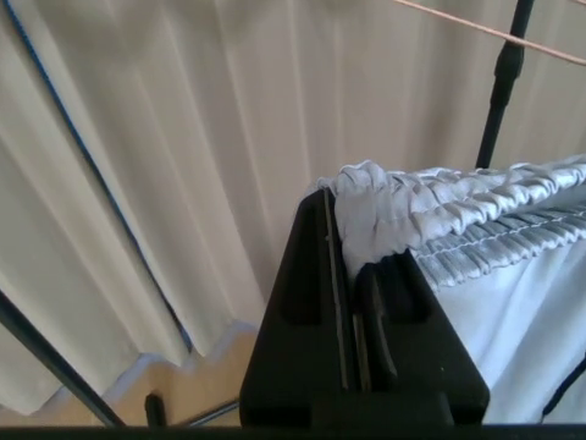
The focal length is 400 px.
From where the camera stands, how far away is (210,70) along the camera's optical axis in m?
0.67

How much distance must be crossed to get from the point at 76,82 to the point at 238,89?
0.27m

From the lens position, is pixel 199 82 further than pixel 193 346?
No

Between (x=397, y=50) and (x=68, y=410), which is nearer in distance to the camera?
(x=397, y=50)

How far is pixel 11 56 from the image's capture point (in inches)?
21.94

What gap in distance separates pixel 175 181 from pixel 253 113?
0.21 m

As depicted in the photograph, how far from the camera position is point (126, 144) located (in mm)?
697

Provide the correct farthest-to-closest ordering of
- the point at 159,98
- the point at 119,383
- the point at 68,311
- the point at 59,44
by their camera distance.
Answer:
the point at 119,383, the point at 68,311, the point at 159,98, the point at 59,44

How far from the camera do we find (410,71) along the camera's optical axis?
2.473ft

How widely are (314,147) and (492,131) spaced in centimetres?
33.3

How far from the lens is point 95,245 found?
83.3 centimetres

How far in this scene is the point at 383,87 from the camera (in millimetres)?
781

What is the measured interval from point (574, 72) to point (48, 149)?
1.13 metres

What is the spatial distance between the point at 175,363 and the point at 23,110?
29.48 inches

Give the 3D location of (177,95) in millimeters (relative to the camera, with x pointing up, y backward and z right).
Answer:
(209, -672, -194)

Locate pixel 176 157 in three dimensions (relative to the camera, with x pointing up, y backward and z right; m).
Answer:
(0.122, -0.772, -0.225)

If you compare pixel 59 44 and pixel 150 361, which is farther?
pixel 150 361

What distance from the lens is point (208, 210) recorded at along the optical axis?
33.52 inches

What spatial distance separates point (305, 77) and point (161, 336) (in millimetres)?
733

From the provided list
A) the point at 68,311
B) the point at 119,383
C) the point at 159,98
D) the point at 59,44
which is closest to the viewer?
the point at 59,44

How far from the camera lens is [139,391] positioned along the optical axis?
1.07m

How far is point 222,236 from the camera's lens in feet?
2.95

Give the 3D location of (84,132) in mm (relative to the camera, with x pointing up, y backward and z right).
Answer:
(140, -641, -332)
